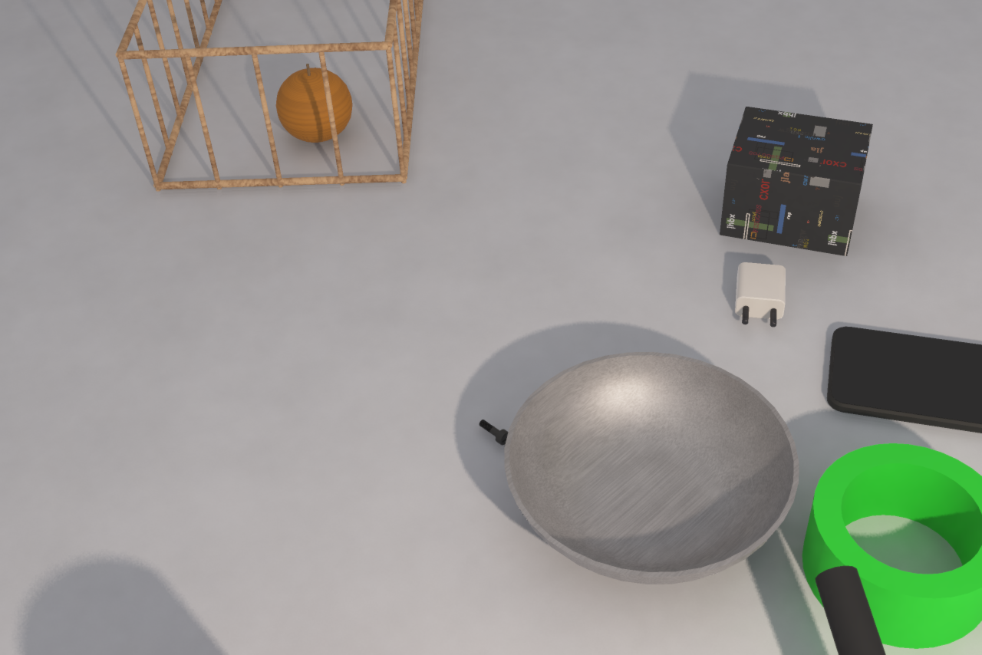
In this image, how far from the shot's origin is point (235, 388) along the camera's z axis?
0.84 metres

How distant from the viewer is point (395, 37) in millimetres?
961

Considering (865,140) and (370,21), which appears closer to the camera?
(865,140)

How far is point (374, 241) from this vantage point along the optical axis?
94.5 centimetres

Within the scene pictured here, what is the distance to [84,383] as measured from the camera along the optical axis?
0.85m

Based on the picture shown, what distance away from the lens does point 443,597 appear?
0.71m

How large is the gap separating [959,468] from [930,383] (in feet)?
0.37

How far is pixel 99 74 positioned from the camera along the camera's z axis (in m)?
1.14

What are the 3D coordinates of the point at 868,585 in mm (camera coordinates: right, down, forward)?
(199, 136, 650)

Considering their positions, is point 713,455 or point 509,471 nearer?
point 509,471

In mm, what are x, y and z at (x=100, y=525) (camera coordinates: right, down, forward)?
(-240, 122, 758)

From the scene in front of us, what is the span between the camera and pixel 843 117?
3.400 feet

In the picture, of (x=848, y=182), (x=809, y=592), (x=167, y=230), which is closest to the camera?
(x=809, y=592)

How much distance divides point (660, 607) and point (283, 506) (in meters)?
0.24

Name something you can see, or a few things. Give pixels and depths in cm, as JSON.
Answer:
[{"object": "plug", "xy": [760, 291], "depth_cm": 85.7}, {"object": "bolt", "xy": [495, 432], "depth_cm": 79.0}]

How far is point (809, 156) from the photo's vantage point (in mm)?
888

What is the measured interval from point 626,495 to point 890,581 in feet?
0.55

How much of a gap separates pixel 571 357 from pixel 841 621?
0.29 meters
